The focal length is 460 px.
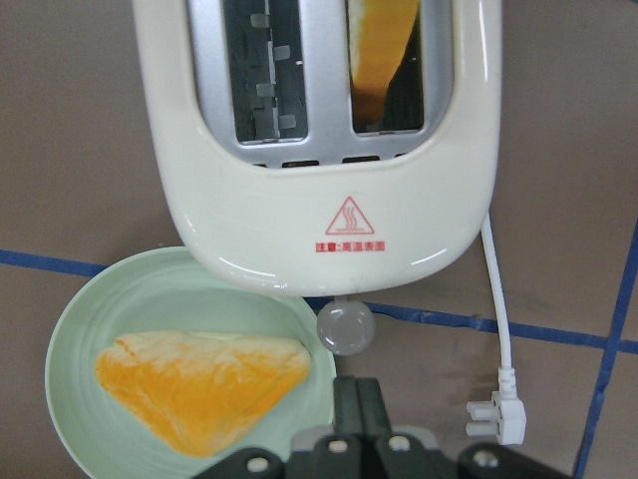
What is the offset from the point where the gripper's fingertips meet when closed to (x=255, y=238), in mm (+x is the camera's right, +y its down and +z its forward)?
(-36, -60, 6)

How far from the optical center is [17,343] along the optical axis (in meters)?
0.329

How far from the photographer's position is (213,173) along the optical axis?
16.2 cm

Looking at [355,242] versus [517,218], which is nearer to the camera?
[355,242]

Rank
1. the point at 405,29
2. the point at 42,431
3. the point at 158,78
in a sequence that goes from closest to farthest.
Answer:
the point at 405,29 → the point at 158,78 → the point at 42,431

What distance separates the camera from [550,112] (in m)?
0.316

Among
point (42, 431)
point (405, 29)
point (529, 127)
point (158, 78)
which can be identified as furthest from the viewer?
point (42, 431)

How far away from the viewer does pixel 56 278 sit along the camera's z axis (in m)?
0.323

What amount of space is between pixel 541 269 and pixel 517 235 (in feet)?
0.105

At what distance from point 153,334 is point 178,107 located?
0.195m

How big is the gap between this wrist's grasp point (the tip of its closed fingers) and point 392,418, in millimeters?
207

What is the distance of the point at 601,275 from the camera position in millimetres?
335

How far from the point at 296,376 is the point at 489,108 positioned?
0.216 meters

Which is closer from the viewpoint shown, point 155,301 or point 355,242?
point 355,242

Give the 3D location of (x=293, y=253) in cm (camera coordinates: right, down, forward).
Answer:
(-1.1, 0.6, 16.6)

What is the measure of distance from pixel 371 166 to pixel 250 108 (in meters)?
0.057

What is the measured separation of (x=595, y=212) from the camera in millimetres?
328

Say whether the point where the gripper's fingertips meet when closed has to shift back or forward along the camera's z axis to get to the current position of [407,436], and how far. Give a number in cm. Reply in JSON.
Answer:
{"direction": "back", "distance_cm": 4.4}

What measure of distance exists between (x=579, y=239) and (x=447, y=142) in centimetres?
22.2

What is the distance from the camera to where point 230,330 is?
32.6 cm

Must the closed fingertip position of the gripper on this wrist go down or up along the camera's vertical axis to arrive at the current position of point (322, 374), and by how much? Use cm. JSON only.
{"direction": "down", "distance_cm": 3.8}

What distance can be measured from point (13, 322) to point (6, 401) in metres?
0.061

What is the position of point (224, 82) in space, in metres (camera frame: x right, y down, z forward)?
(-0.035, -0.054, 0.161)

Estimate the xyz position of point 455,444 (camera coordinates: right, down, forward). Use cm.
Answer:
(10.0, 15.9, 35.2)

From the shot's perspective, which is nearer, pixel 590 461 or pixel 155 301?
pixel 155 301

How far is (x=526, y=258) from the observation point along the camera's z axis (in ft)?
1.086

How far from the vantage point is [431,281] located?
0.332 metres
